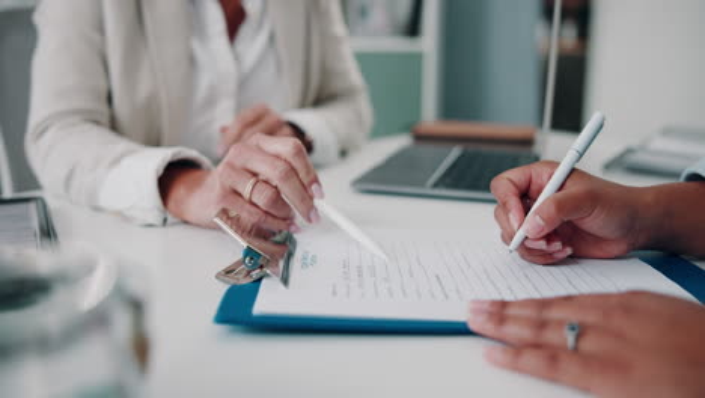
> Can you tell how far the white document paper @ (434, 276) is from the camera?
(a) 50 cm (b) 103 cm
a
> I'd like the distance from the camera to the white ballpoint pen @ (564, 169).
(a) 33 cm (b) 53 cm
b
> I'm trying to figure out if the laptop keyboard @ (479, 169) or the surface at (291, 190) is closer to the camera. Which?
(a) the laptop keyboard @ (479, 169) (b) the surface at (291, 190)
b
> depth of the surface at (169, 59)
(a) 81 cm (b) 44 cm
a
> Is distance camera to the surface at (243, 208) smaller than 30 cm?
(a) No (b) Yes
a
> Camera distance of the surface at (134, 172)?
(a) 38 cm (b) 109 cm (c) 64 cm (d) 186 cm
c
